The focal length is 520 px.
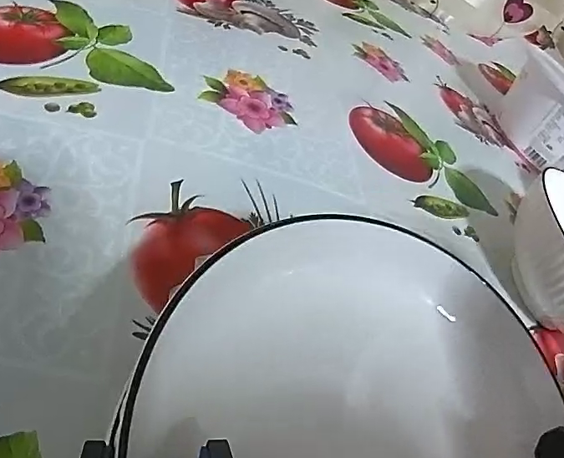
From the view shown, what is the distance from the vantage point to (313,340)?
167 millimetres

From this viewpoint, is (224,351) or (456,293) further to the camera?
(456,293)

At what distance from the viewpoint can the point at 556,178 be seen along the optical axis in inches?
12.58

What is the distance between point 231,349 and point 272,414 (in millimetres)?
24

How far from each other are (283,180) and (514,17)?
574 millimetres

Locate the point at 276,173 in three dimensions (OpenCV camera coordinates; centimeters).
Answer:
(-0.2, -2.9, 26.7)

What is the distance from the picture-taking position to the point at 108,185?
0.700ft

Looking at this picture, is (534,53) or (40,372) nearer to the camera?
(40,372)

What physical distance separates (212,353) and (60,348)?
60 mm

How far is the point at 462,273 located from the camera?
7.47 inches

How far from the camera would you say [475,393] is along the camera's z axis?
0.610ft

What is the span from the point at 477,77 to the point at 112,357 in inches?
21.35

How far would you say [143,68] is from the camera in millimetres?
278

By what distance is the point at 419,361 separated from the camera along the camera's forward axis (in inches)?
7.32

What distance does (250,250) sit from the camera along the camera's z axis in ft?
0.499

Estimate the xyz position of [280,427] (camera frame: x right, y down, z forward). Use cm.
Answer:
(0.1, 6.0, 14.9)

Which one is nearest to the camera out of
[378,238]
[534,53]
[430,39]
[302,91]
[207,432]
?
[207,432]

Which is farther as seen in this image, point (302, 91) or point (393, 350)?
point (302, 91)

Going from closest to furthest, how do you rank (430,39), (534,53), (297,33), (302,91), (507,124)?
1. (302,91)
2. (297,33)
3. (534,53)
4. (507,124)
5. (430,39)

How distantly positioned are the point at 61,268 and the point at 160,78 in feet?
0.467

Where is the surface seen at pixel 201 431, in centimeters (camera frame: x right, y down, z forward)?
(-2.0, 5.4, 12.9)

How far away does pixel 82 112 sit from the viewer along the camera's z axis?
0.235 metres

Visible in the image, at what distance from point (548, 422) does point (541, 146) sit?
349 mm
